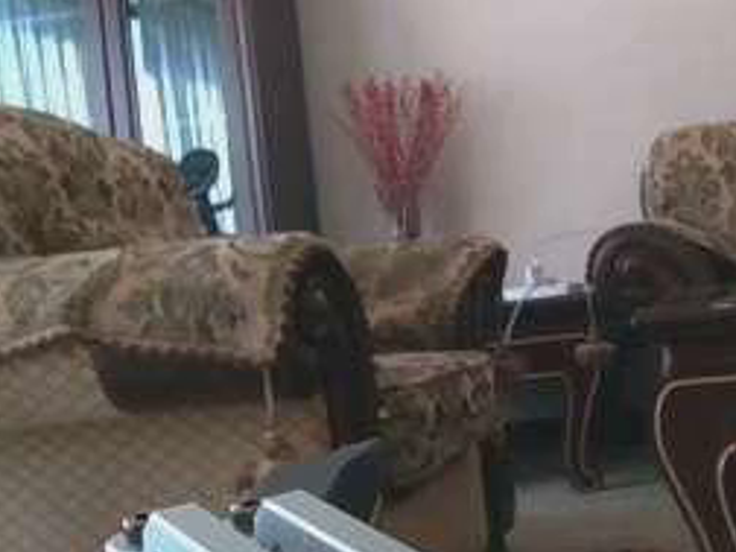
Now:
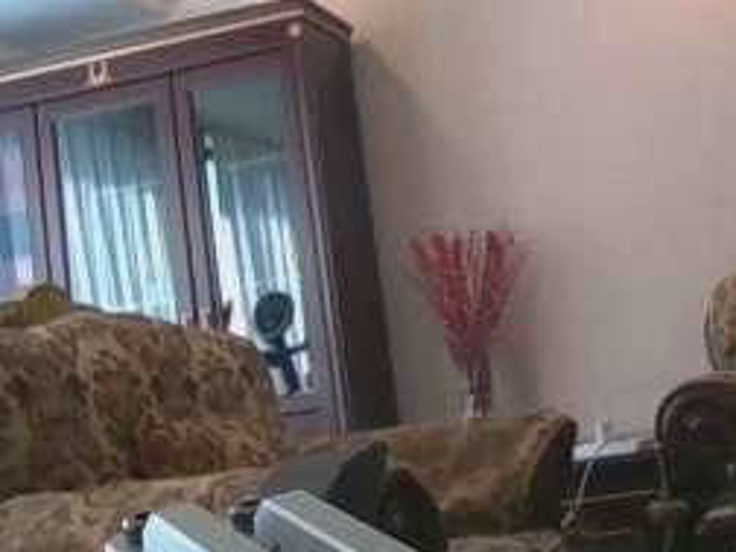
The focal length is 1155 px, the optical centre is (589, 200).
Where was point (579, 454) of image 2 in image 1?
[508, 295]
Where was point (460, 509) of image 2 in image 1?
[386, 326]
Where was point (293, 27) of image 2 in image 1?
out of view
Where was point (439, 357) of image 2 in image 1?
[368, 208]
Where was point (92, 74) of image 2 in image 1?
out of view
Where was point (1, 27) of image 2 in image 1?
out of view
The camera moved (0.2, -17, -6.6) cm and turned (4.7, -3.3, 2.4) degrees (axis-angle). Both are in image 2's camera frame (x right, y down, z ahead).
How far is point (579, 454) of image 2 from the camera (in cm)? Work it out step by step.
Same point in image 1: (508, 295)
Lens distortion: small
With the camera's turn undone = (508, 295) rotated by (-4.7, 3.3, -2.4) degrees = (580, 393)
Shift in y = 393 - 454 = -61 px
Pixels from centre = 393 - 200 = 193 px
Depth = (focal length * move down - pixels from centre * move ahead) / shift = (1155 * (-17) - 193 * (-6.6)) / (-61) = (-19635 - (-1273.8)) / (-61) = -18361.2 / (-61) = 301.0 cm
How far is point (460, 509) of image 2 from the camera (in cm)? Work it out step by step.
Same point in image 1: (386, 326)
Lens distortion: small
With the camera's turn undone = (386, 326) rotated by (-4.7, 3.3, -2.4) degrees = (459, 429)
Shift in y = 429 - 509 = -80 px
Pixels from centre = 429 - 200 = 229 px
Depth = (focal length * move down - pixels from centre * move ahead) / shift = (1155 * (-17) - 229 * (-6.6)) / (-80) = (-19635 - (-1511.4)) / (-80) = -18123.6 / (-80) = 226.5 cm
